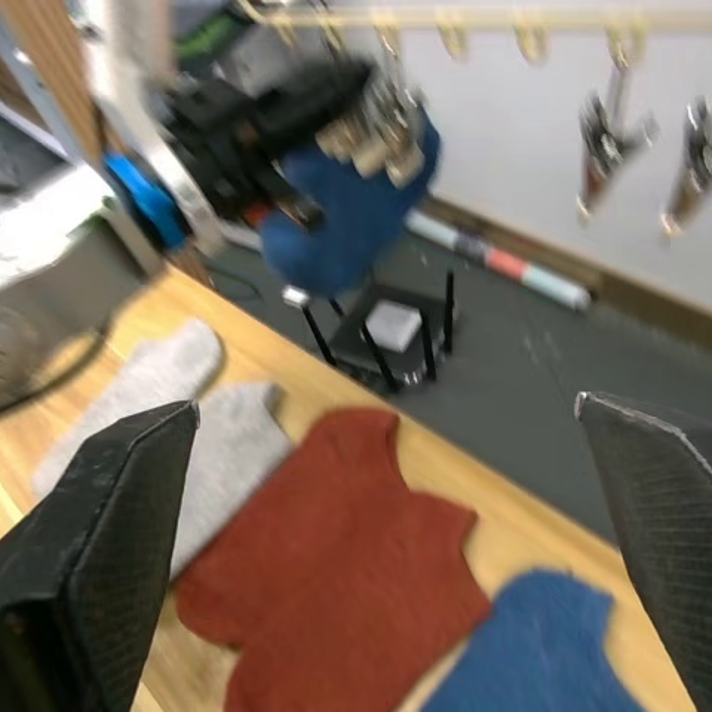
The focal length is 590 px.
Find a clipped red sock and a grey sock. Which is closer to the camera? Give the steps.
Clipped red sock: pixel (349, 644), depth ≈ 32.4 cm
Grey sock: pixel (241, 444), depth ≈ 41.9 cm
Compare the depths: 32.4 < 41.9
Closer: clipped red sock
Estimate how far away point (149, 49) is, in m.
0.22
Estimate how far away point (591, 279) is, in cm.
123.3
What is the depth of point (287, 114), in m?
0.26
